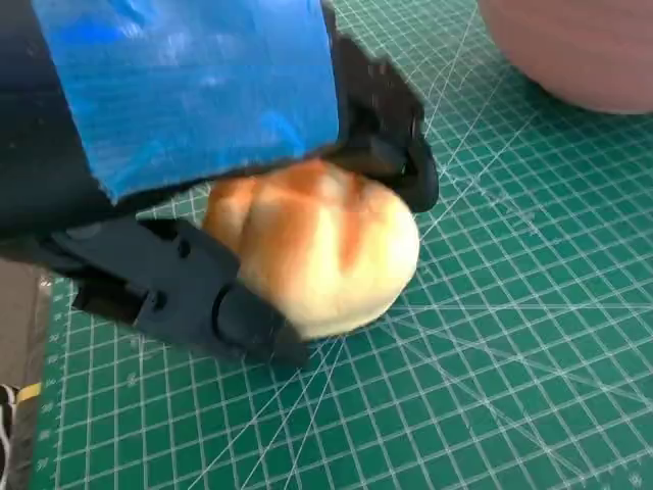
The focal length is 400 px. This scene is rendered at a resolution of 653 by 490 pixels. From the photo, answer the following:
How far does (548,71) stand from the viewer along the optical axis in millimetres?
190

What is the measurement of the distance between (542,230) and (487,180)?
0.116ft

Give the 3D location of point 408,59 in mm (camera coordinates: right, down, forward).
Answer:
(53, -120, 254)

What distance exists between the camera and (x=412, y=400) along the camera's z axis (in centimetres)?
13.7

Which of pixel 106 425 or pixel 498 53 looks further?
pixel 498 53

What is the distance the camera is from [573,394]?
13.3 cm

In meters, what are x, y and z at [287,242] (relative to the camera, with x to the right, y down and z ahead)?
(-0.011, -0.001, 0.115)

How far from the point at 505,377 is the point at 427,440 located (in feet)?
0.117

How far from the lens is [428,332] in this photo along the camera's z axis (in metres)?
0.150

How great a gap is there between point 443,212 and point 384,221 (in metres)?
0.072

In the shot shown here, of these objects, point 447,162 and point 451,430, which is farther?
point 447,162

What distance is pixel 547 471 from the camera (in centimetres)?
12.1

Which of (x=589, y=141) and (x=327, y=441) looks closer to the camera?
(x=327, y=441)

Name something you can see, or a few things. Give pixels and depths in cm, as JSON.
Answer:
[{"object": "roll", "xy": [327, 246], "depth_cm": 11.5}]

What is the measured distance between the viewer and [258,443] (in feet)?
0.437

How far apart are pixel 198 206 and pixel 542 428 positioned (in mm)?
168

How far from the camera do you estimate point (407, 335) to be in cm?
15.0

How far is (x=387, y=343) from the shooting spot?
0.489 ft
